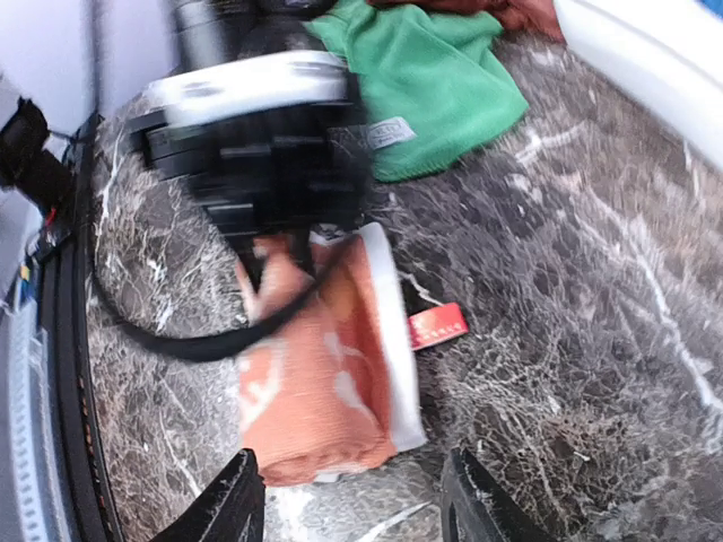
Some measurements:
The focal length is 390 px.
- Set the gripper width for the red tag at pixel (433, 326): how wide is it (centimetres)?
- about 1.6 cm
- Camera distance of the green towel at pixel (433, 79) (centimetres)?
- about 27.4 cm
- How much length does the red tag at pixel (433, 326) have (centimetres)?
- about 2.6 cm
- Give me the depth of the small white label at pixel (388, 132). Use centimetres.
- about 26.9 cm
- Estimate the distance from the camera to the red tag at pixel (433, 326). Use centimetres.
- about 18.5 cm
